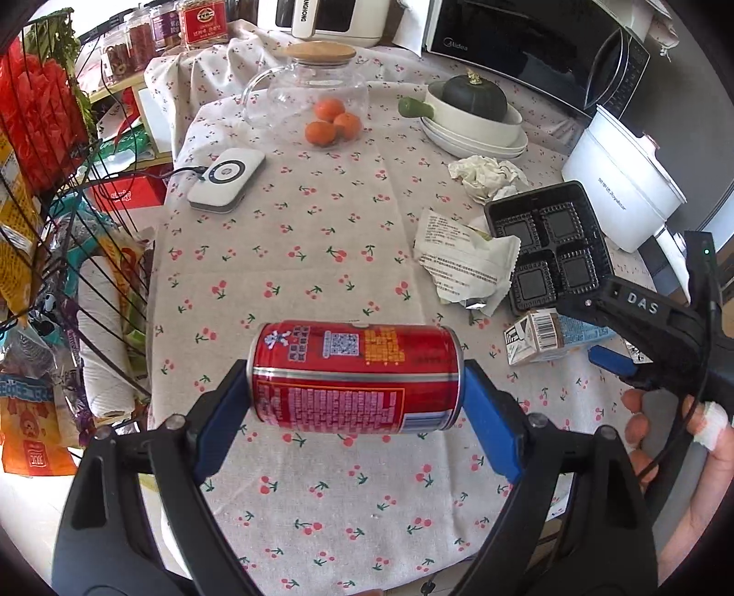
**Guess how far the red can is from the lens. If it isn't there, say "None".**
4.0 in

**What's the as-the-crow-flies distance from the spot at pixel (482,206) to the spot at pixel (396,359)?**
10.9 in

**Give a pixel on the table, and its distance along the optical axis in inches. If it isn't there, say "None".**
(321,229), 10.1 in

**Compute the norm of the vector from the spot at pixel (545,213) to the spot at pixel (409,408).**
9.2 in

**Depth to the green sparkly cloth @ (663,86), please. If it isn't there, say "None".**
None

